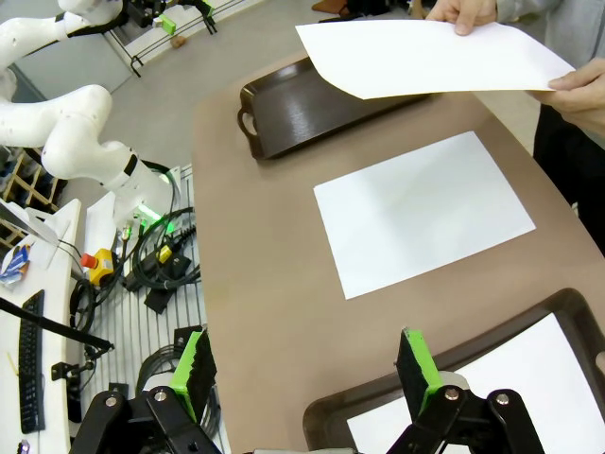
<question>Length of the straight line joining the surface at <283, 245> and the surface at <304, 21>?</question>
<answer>305cm</answer>
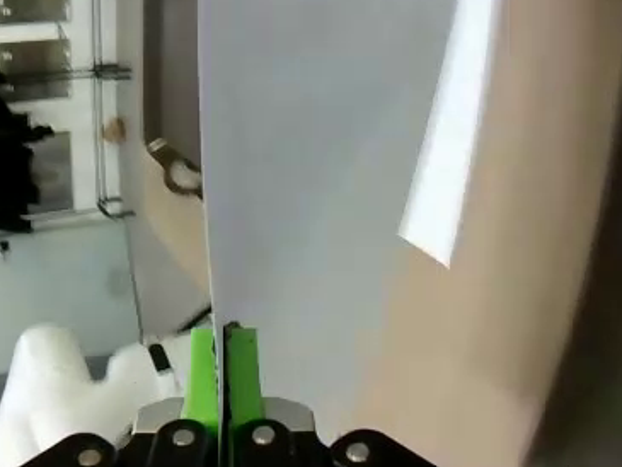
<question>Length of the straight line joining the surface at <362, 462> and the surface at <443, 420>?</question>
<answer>37cm</answer>
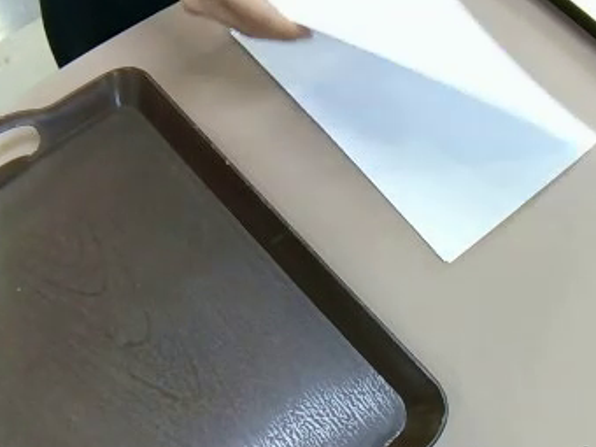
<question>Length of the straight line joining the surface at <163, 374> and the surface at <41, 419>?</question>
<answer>9cm</answer>
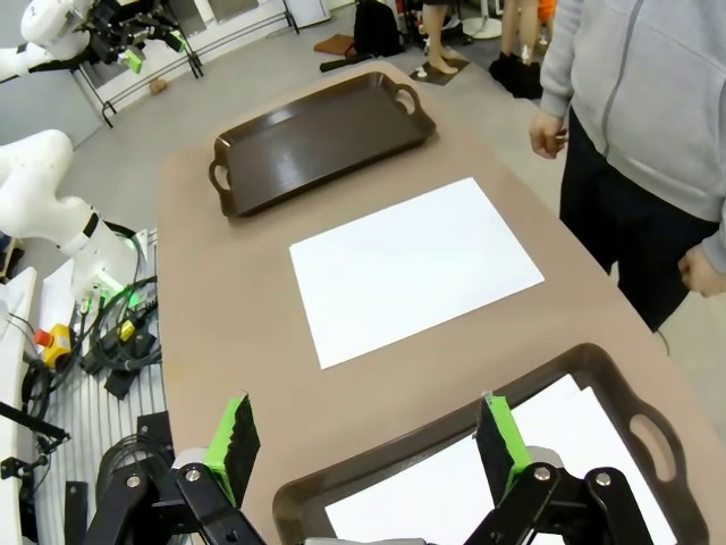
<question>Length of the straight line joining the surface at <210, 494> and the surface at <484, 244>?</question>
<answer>50cm</answer>
